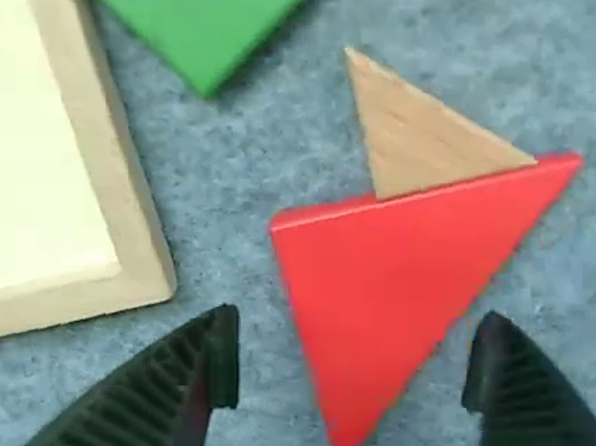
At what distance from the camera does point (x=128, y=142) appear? Point (x=128, y=142) sits about 14.5 cm away.
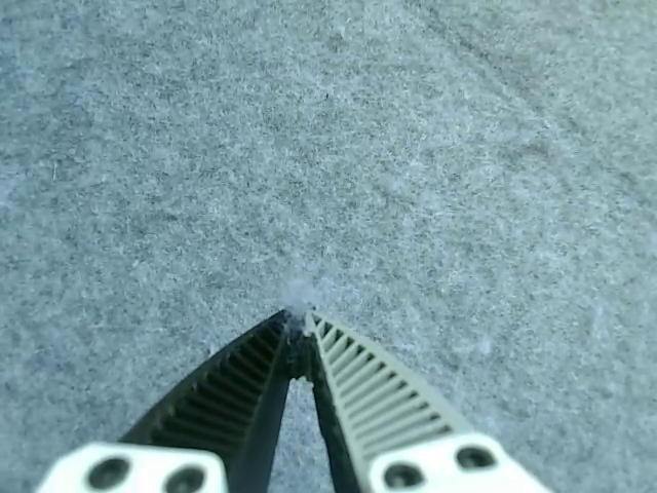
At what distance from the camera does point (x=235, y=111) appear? Point (x=235, y=111) sits about 18.4 cm away.
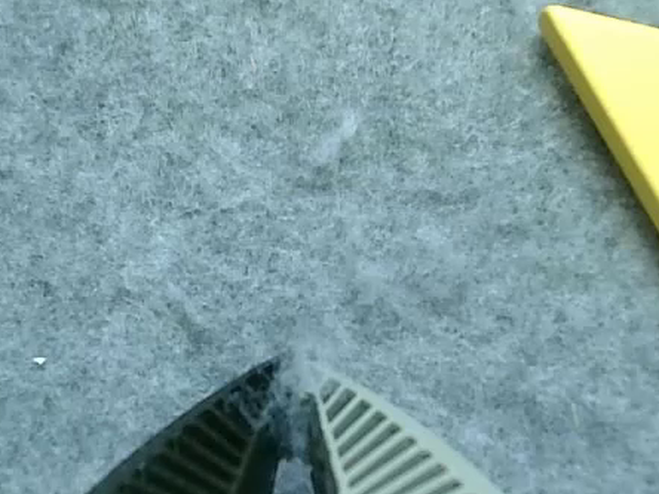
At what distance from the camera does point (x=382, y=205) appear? Point (x=382, y=205) sits about 13.9 cm away.
